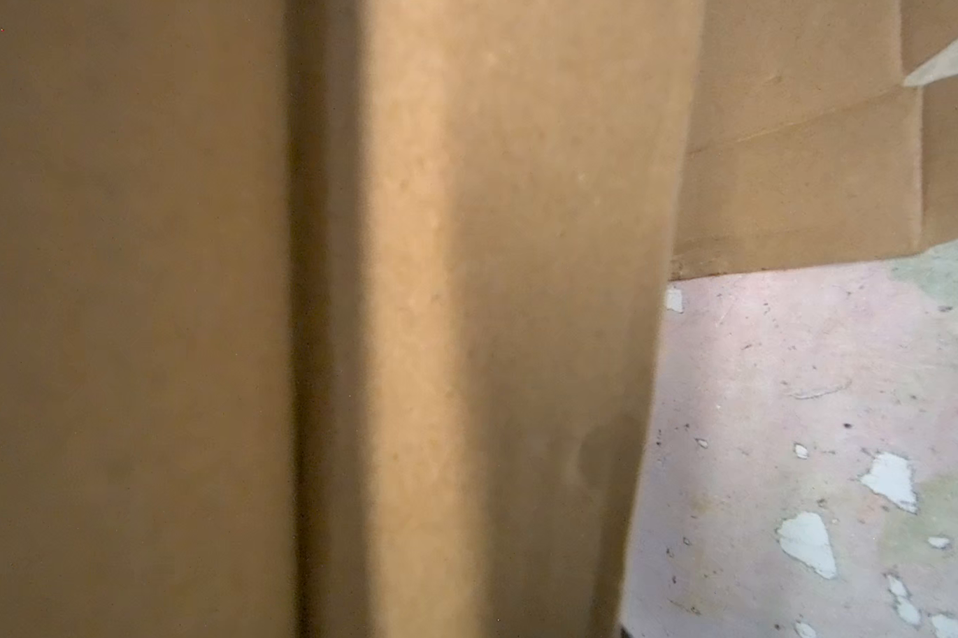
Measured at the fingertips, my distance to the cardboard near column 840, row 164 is 18.2 cm.
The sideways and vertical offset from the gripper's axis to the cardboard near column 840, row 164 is 13.5 cm right and 6.6 cm up.
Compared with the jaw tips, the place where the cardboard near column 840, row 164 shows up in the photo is higher.
